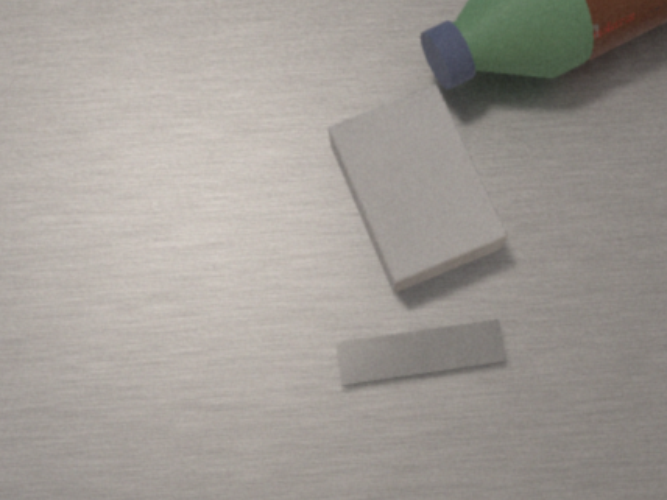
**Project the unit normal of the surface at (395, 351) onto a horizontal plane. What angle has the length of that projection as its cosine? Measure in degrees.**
Approx. 90°.

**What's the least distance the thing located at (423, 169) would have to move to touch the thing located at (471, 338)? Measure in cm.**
Approx. 2.0 cm.

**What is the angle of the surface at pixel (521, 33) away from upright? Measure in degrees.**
Approx. 45°.

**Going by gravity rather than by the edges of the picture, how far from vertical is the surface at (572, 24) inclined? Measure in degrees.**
Approx. 47°.

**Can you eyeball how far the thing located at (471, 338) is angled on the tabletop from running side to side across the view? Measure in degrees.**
Approx. 8°.

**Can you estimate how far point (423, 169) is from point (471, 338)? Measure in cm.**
Approx. 8.1 cm.

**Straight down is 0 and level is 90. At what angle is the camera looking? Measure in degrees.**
Approx. 12°.

